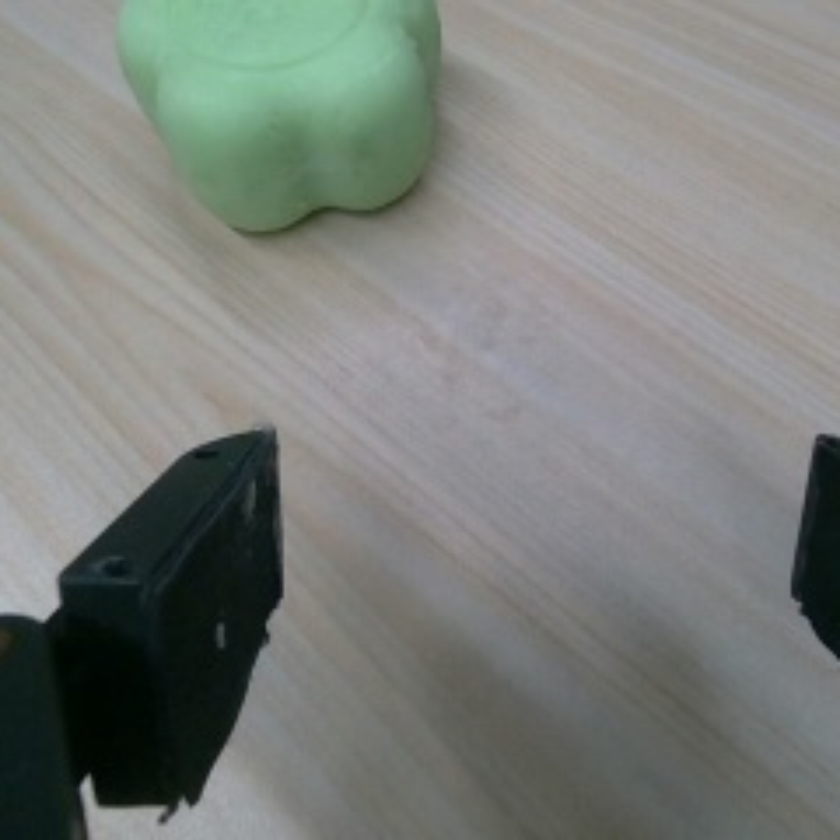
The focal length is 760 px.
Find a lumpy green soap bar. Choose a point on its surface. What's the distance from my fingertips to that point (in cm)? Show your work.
Where the fingertips would meet: pixel (524, 463), depth ≈ 11.2 cm
Lumpy green soap bar: pixel (281, 85), depth ≈ 13.8 cm
Forward = object depth - fingertip depth = 13.8 - 11.2 = 2.6 cm
Right of the fingertips ≈ -4.2 cm
Down from the fingertips ≈ -6.7 cm
Straight-line distance = √(forward² + right² + down²) = √(2.6² + (-4.2)² + (-6.7)²) = 8.3 cm
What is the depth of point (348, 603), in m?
0.13
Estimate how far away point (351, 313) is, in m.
0.16
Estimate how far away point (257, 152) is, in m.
0.14
